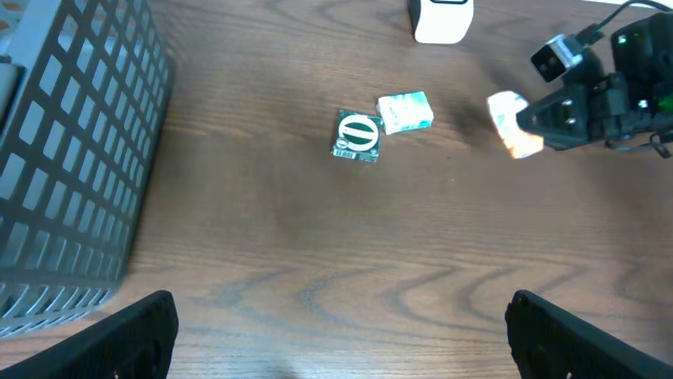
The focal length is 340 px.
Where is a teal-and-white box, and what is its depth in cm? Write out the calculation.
Pixel: (405, 111)
Edge pixels: (381, 116), (430, 107)
Size in pixels = √((430 - 381)² + (116 - 107)²) = 50 px
Physical size ≈ 7.5 cm
Distance from the camera = focal length × physical size / size in pixels = 340 × 7.5 / 50 = 51.0 cm
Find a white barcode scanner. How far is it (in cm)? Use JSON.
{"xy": [440, 16], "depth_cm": 53.7}
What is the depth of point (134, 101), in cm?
35.1
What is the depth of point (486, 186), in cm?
50.4
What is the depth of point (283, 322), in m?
0.407
